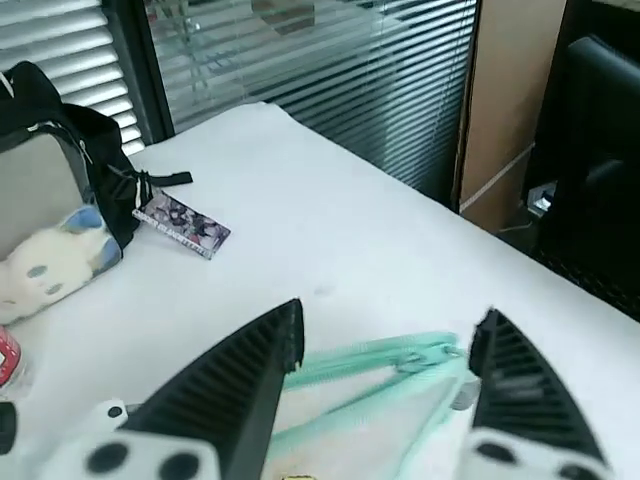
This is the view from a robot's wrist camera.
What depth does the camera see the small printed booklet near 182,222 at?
0.51 meters
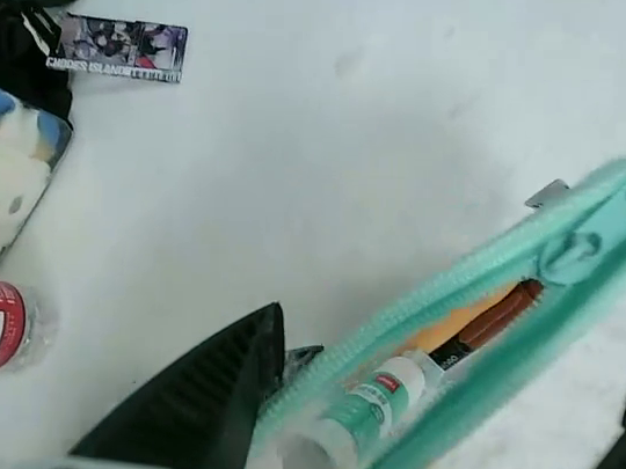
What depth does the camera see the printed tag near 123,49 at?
0.40 meters
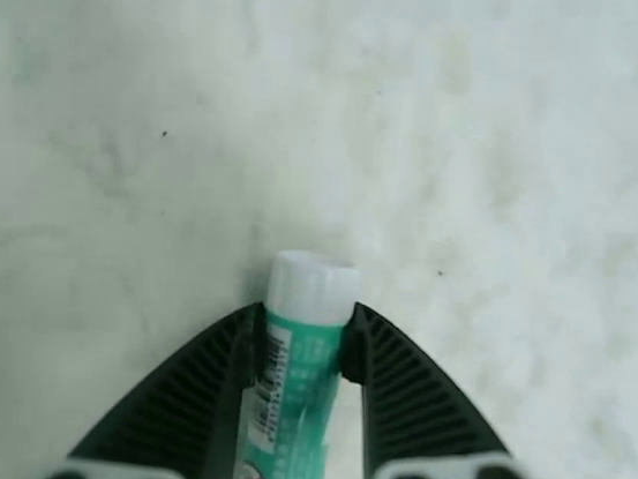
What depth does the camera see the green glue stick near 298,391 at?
0.12 meters
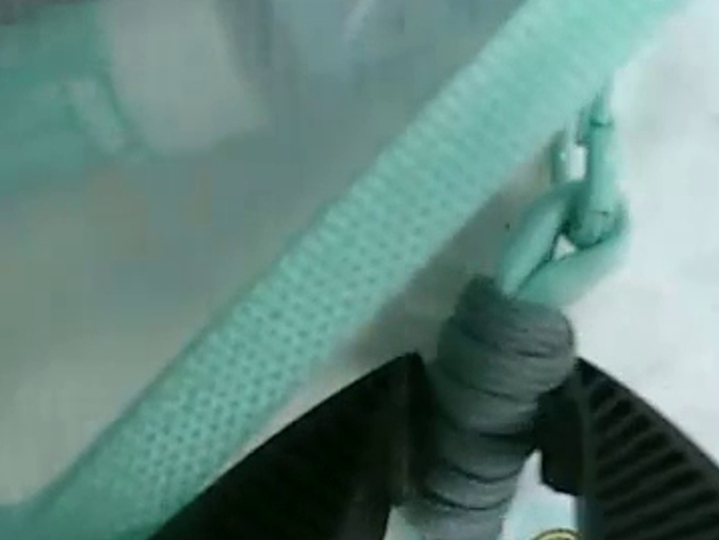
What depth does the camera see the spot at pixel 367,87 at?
0.13 meters
